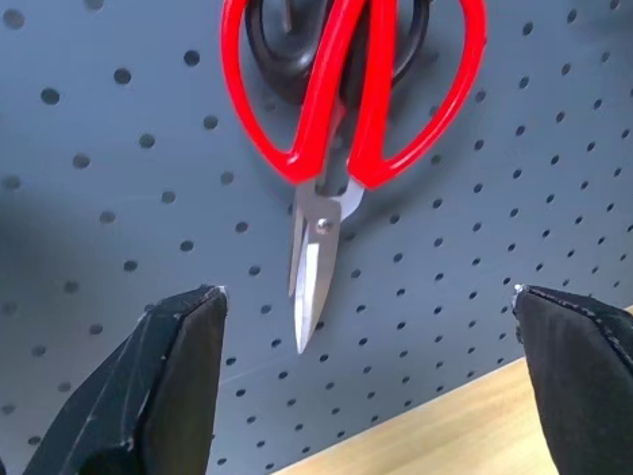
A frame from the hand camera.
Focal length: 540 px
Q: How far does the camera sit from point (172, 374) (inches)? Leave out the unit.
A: 3
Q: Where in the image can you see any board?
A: (58, 135)
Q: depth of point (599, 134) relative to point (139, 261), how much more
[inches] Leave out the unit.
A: 2
